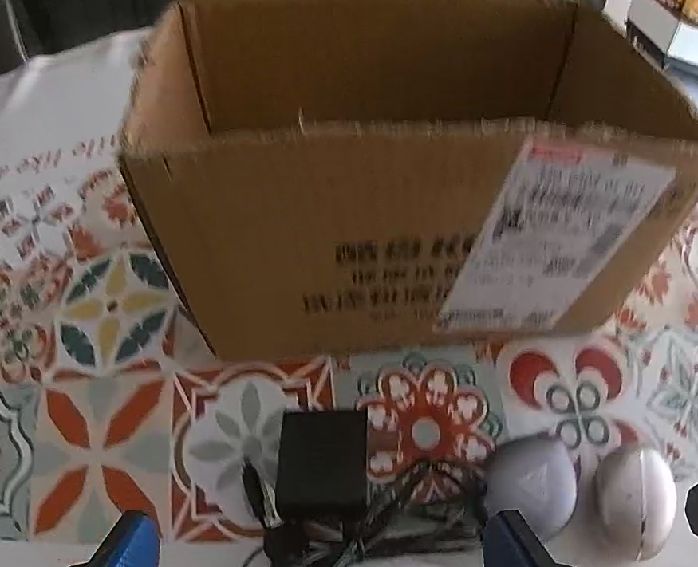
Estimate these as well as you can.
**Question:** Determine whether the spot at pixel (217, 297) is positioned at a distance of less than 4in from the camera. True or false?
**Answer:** false

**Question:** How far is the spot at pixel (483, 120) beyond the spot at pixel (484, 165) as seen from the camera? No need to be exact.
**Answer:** about 6in

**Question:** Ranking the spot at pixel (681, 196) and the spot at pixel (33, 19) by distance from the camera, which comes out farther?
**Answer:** the spot at pixel (33, 19)

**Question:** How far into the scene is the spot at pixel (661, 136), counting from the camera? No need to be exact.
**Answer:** about 8in

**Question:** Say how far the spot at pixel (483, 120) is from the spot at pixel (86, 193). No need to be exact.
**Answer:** about 12in

